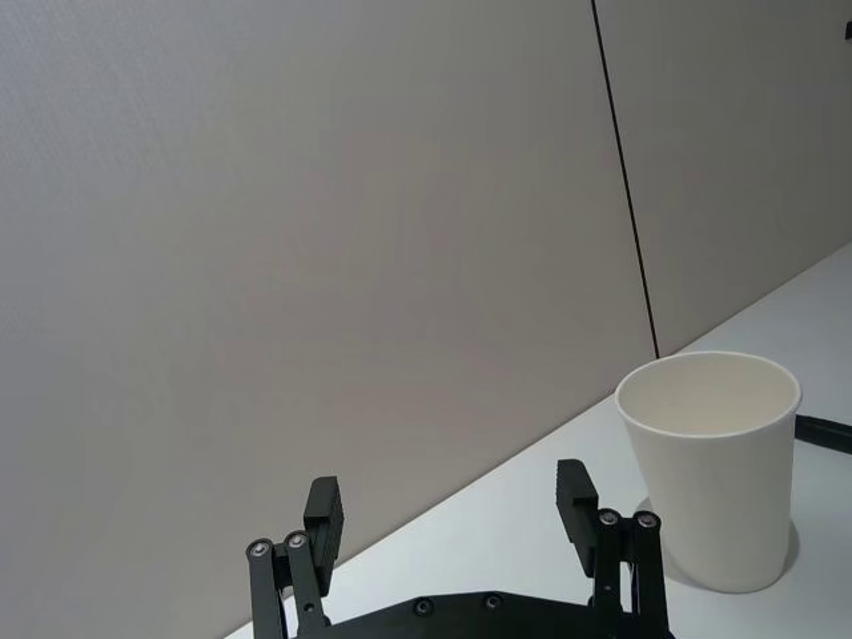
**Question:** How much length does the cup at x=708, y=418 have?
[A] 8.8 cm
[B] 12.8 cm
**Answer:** [B]

